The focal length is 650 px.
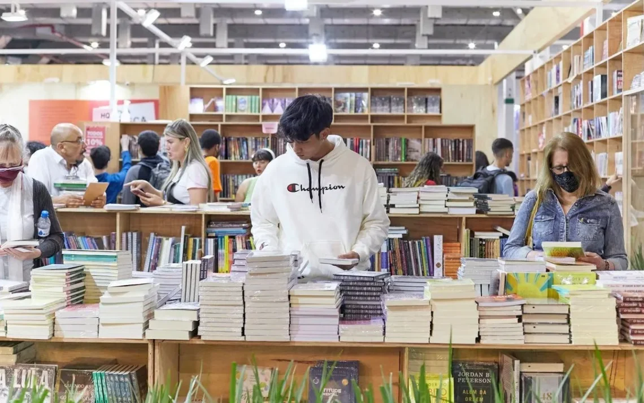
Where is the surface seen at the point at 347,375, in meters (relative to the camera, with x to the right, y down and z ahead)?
(0.09, 0.64, 2.40)

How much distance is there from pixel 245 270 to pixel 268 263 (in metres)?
0.16

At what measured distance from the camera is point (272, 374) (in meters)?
2.18

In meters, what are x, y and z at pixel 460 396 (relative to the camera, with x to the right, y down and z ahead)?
(0.50, 0.71, 2.37)

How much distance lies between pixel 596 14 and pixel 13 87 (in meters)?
10.6

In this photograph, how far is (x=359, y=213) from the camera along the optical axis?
2.97m

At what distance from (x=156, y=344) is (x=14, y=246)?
1.04 meters

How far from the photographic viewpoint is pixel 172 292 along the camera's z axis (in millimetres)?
2973

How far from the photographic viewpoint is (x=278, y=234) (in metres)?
3.04

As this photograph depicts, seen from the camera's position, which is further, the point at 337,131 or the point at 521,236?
the point at 337,131

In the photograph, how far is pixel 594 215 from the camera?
3.06m

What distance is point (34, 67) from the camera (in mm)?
13406

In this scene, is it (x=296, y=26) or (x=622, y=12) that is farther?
(x=296, y=26)

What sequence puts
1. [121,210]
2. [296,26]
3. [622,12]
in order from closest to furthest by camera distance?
[121,210] < [622,12] < [296,26]

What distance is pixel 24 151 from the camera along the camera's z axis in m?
3.23

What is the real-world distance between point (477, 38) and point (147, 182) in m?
12.2

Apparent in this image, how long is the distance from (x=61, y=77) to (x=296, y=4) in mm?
8931

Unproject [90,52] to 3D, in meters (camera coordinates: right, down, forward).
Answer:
(-4.08, -2.63, 11.52)

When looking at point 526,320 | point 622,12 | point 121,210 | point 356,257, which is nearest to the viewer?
point 526,320

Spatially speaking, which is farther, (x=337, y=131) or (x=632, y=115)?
(x=337, y=131)

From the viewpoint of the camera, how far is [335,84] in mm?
12562

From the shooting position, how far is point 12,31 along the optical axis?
14.6 m

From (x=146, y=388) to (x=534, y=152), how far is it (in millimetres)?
8137
